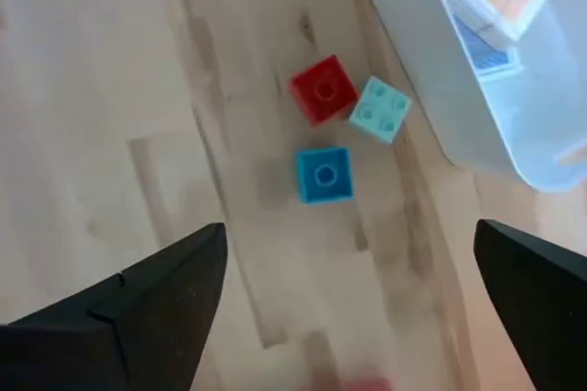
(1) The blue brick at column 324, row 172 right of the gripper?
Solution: no
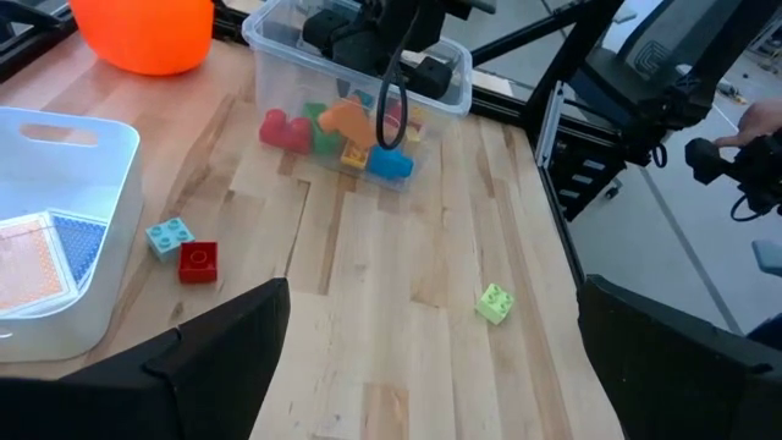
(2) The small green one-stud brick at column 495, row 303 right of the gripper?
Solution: yes
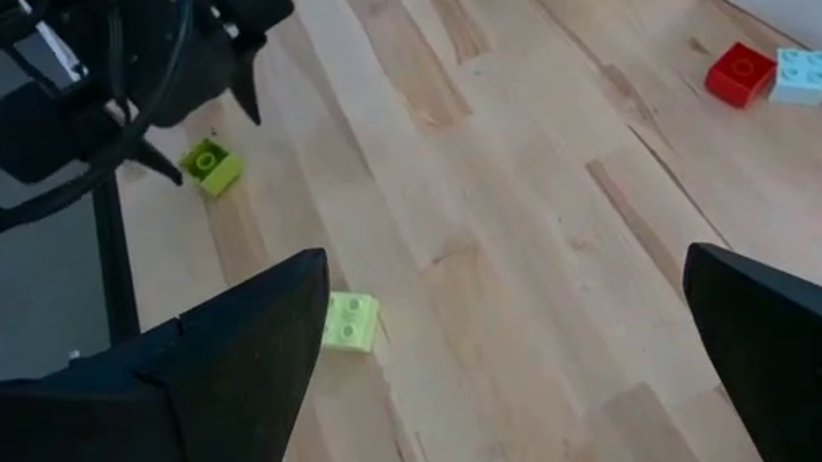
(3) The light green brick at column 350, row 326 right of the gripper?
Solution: no
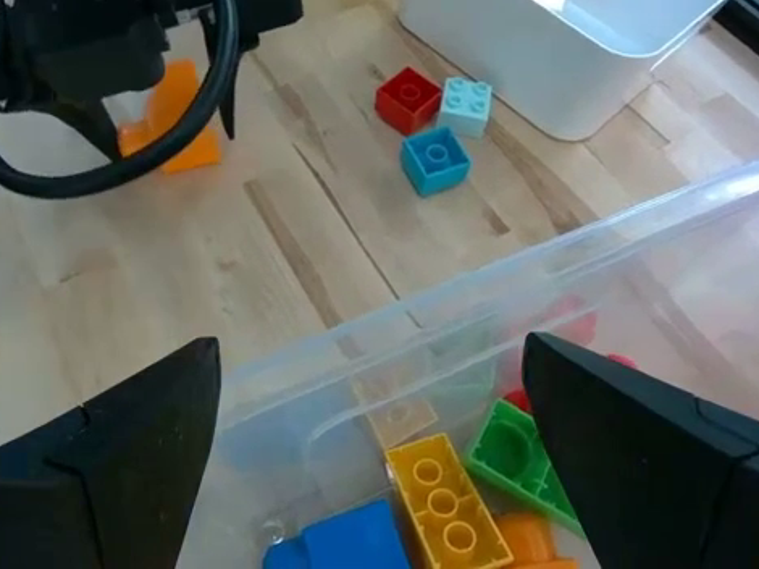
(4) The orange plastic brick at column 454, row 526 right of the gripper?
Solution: yes
